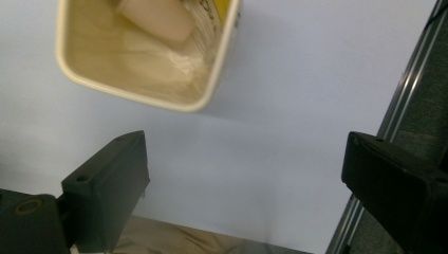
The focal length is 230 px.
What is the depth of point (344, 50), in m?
0.360
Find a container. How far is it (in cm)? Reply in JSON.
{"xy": [79, 79], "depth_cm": 22.6}
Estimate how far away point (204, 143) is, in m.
0.394
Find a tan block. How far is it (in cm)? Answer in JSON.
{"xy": [159, 18], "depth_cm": 33.3}
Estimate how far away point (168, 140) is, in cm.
39.0
